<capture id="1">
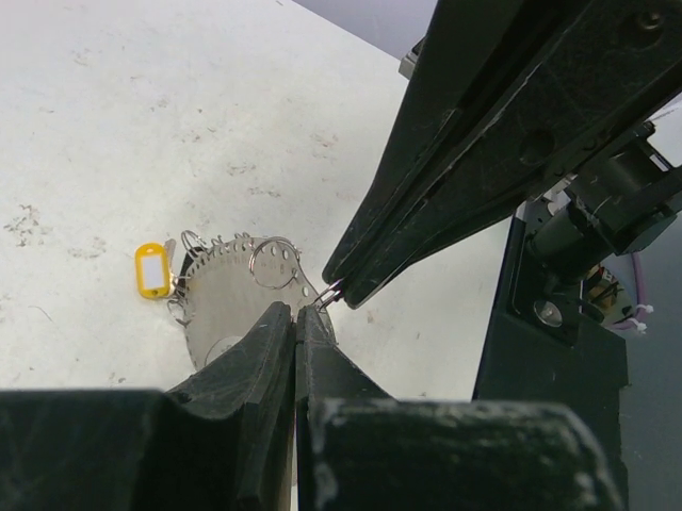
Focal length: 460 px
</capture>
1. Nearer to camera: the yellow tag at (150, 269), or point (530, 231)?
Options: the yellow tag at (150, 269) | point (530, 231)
the yellow tag at (150, 269)
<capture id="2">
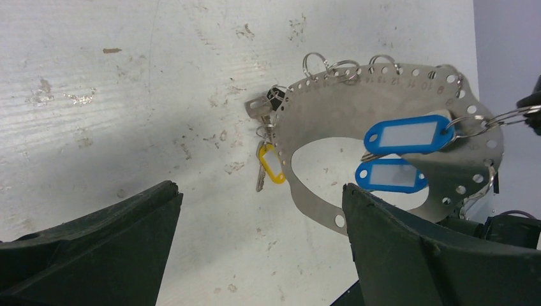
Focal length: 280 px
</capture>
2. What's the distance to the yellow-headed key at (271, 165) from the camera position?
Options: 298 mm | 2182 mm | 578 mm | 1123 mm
298 mm
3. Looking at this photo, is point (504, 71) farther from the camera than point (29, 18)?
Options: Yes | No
Yes
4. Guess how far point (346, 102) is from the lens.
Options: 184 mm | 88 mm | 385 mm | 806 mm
184 mm
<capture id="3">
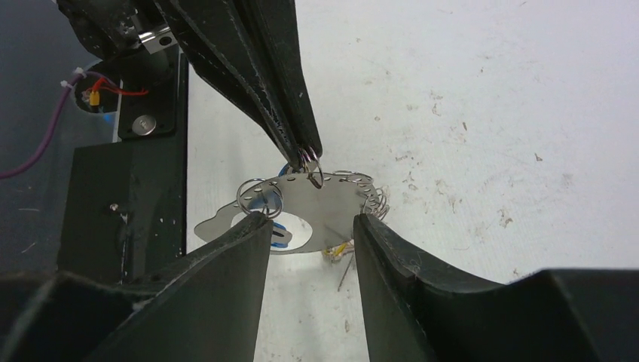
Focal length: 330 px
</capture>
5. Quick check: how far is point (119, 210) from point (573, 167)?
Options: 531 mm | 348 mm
531 mm
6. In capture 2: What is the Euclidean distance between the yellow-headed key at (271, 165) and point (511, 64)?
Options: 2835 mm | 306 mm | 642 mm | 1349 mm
642 mm
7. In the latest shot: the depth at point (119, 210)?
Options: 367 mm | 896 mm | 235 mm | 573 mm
367 mm
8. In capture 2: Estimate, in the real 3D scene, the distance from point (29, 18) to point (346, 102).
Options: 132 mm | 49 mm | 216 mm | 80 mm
216 mm
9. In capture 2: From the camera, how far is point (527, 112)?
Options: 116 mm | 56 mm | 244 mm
116 mm
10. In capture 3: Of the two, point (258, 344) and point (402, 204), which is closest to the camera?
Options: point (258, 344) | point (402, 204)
point (258, 344)
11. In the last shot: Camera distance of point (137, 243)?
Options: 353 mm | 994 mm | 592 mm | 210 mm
353 mm
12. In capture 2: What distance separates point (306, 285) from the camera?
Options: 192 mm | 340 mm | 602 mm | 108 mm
340 mm
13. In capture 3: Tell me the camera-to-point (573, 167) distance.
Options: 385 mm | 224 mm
385 mm
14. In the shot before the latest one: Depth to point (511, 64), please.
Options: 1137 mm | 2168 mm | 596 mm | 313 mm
596 mm
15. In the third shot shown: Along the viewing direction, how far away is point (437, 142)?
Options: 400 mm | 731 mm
400 mm
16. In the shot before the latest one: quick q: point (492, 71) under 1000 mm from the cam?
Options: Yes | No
Yes
